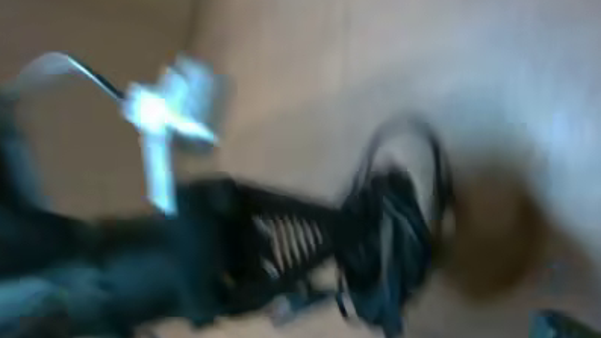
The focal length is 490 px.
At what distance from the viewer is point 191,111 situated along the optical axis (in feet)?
0.813

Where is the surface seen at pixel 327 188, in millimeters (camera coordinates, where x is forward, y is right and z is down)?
(386, 22, 15)

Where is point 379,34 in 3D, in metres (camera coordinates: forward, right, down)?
(0.345, 0.056, -0.096)

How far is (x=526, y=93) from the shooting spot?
8.82 inches

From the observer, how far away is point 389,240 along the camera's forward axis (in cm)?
23.5

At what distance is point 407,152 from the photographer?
11.74 inches

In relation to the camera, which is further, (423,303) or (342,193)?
(342,193)

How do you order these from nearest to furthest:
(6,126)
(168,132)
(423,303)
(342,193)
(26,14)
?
(6,126)
(168,132)
(423,303)
(342,193)
(26,14)

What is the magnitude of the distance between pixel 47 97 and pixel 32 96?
2.5 centimetres

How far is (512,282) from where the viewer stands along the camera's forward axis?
21.9 cm

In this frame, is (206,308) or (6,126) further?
(206,308)

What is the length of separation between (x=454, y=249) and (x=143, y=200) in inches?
31.05

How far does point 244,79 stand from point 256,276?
42.5 centimetres

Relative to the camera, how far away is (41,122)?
2.895ft

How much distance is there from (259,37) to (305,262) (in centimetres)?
40.8

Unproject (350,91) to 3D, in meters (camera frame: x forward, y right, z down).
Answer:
(0.372, 0.038, -0.059)

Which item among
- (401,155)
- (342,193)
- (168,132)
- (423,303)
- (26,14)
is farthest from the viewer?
(26,14)

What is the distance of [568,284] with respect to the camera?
195 mm

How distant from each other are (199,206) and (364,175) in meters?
0.154

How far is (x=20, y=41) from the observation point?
882 mm

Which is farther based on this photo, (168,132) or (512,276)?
(168,132)

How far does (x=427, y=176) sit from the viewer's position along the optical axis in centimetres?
28.0

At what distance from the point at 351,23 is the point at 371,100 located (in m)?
0.078
